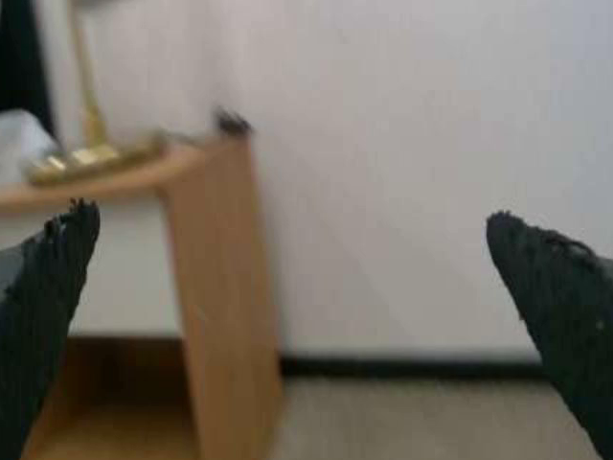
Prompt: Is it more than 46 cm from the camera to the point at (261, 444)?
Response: Yes

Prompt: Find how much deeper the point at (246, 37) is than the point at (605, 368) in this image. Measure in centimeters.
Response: ~82.6 cm

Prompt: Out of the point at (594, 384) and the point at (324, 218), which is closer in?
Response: The point at (594, 384)

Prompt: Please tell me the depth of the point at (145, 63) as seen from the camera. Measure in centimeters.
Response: ~97.2 cm

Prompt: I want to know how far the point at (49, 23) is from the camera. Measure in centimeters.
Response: ~99.2 cm

